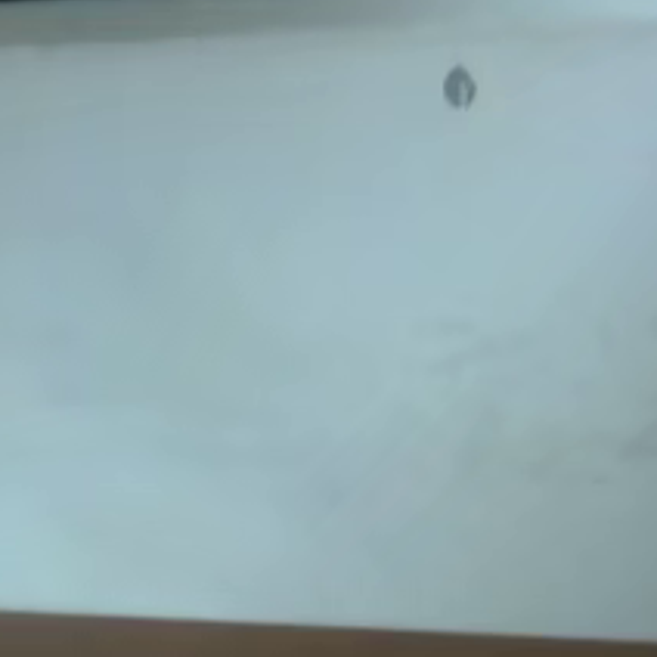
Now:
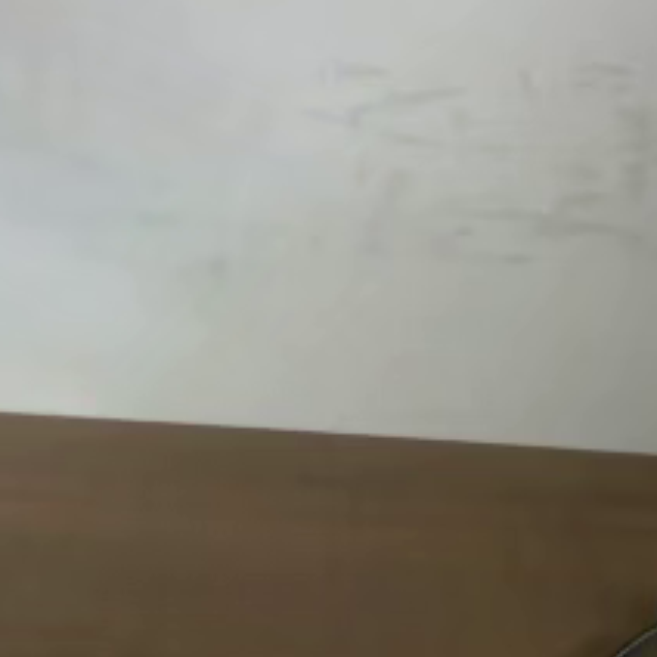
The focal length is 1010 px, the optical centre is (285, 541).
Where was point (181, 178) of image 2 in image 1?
[296, 417]
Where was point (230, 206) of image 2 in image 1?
[341, 439]
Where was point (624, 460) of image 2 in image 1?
out of view
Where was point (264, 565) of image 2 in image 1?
out of view
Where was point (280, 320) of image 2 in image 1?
[388, 535]
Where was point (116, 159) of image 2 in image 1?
[239, 403]
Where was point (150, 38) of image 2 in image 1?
[268, 304]
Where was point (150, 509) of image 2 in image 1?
out of view
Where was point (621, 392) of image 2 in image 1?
out of view
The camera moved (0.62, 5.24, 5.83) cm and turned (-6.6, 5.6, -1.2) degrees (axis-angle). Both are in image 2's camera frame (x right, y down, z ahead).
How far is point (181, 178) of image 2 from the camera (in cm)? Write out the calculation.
Match in image 1: (296, 417)
Lens distortion: small
Without the rotation = (296, 417) rotated by (6.6, -5.6, 1.2) degrees = (200, 295)
Parallax in y = 295 - 178 = 117 px
Pixels from centre = 295 - 541 = -246 px
Depth = (focal length * move down - pixels from centre * move ahead) / parallax = (1010 * 5.24 - (-246) * 5.83) / 117 = (5292.4 - (-1434.18)) / 117 = 6726.58 / 117 = 57.5 cm
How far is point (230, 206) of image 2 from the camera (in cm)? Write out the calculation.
Match in image 1: (341, 439)
Lens distortion: small
Without the rotation = (341, 439) rotated by (6.6, -5.6, 1.2) degrees = (246, 320)
Parallax in y = 320 - 206 = 114 px
Pixels from centre = 320 - 541 = -221 px
Depth = (focal length * move down - pixels from centre * move ahead) / parallax = (1010 * 5.24 - (-221) * 5.83) / 114 = (5292.4 - (-1288.43)) / 114 = 6580.83 / 114 = 57.7 cm
